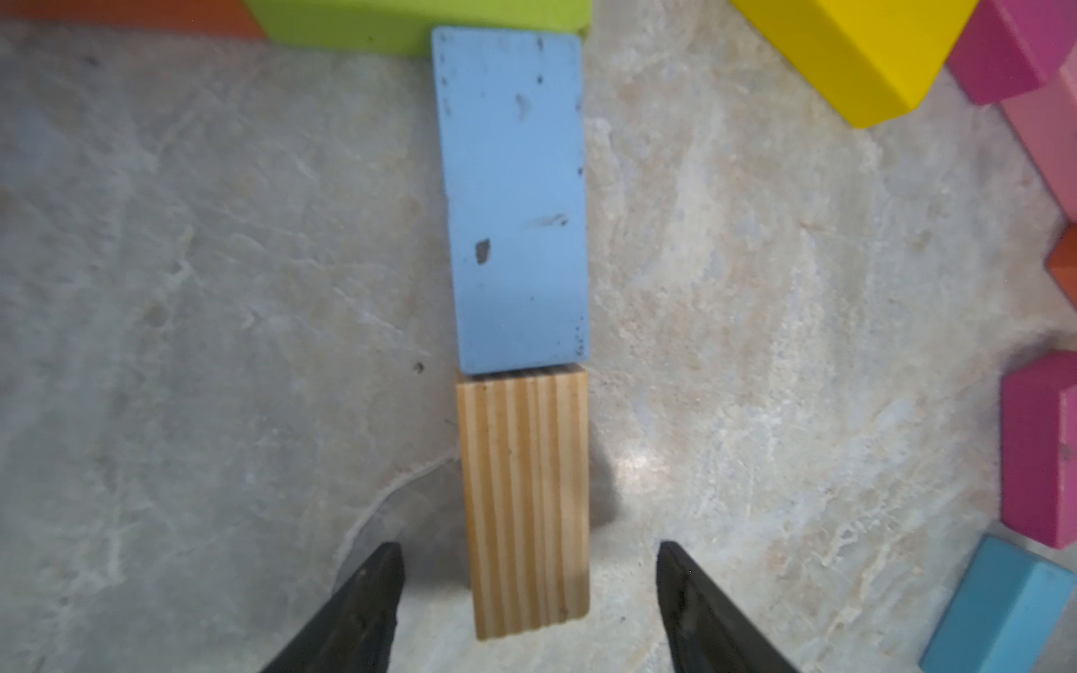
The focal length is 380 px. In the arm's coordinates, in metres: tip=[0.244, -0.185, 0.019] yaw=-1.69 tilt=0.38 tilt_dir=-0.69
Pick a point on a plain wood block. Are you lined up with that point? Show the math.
Plain wood block: at (525, 501)
Where the gripper would land: (531, 555)
Gap right in the image ~ -0.003 m
Gap up in the image ~ 0.019 m
Image right, in the arm's axes = (cos(yaw), sin(yaw)) = (cos(-1.69), sin(-1.69)) = (-0.119, -0.993)
Image up, in the arm's axes = (-sin(yaw), cos(yaw)) = (0.993, -0.119)
Move = gap right * image right + gap up * image up = -0.003 * (-0.119, -0.993) + 0.019 * (0.993, -0.119) = (0.019, 0.001) m
New position = tip + move = (0.244, -0.185) + (0.019, 0.001) = (0.263, -0.184) m
Length of the move = sqrt(0.019**2 + 0.001**2) = 0.019 m
Lined up (within 0.02 m)? 0.019 < 0.02, so yes
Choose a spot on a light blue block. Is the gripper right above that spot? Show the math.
Light blue block: at (516, 198)
Where the gripper would land: (531, 555)
Gap right in the image ~ -0.004 m
Gap up in the image ~ 0.079 m
Image right, in the arm's axes = (cos(yaw), sin(yaw)) = (cos(-1.69), sin(-1.69)) = (-0.119, -0.993)
Image up, in the arm's axes = (-sin(yaw), cos(yaw)) = (0.993, -0.119)
Move = gap right * image right + gap up * image up = -0.004 * (-0.119, -0.993) + 0.079 * (0.993, -0.119) = (0.079, -0.005) m
New position = tip + move = (0.244, -0.185) + (0.079, -0.005) = (0.323, -0.190) m
Length of the move = sqrt(0.079**2 + (-0.005)**2) = 0.079 m
Lined up (within 0.02 m)? 0.079 >= 0.02, so no
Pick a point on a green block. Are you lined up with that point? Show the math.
Green block: at (419, 23)
Where the gripper would land: (531, 555)
Gap right in the image ~ -0.021 m
Gap up in the image ~ 0.107 m
Image right, in the arm's axes = (cos(yaw), sin(yaw)) = (cos(-1.69), sin(-1.69)) = (-0.119, -0.993)
Image up, in the arm's axes = (-sin(yaw), cos(yaw)) = (0.993, -0.119)
Move = gap right * image right + gap up * image up = -0.021 * (-0.119, -0.993) + 0.107 * (0.993, -0.119) = (0.109, 0.008) m
New position = tip + move = (0.244, -0.185) + (0.109, 0.008) = (0.353, -0.177) m
Length of the move = sqrt(0.109**2 + 0.008**2) = 0.109 m
Lined up (within 0.02 m)? 0.109 >= 0.02, so no
